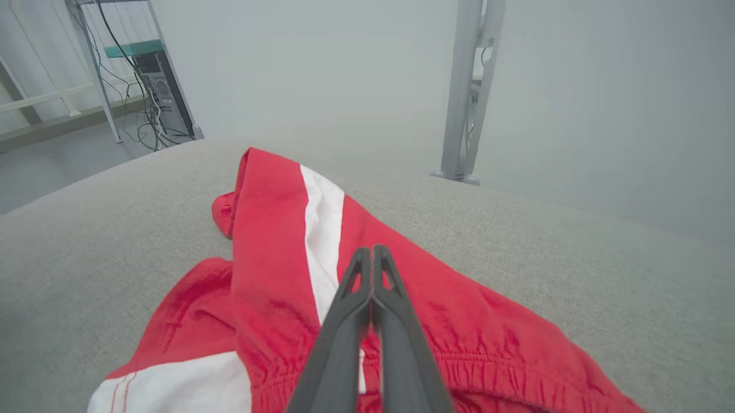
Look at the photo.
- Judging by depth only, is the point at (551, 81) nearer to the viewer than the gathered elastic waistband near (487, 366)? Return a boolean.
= False
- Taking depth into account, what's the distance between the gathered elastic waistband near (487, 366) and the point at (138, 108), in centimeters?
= 234.2
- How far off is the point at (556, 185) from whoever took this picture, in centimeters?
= 54.2
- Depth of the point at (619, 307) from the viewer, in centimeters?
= 18.6
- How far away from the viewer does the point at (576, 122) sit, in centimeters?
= 47.1
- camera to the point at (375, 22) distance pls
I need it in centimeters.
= 54.4
